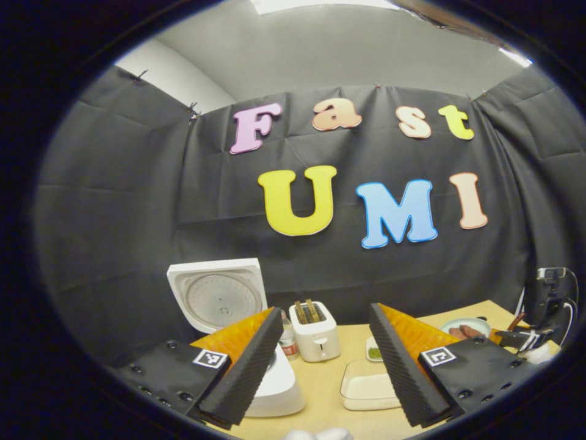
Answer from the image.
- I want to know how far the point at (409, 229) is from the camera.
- 0.764 metres
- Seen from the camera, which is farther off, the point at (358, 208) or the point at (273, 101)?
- the point at (273, 101)
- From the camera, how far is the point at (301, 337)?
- 0.501 metres
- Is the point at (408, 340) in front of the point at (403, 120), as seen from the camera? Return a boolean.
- true
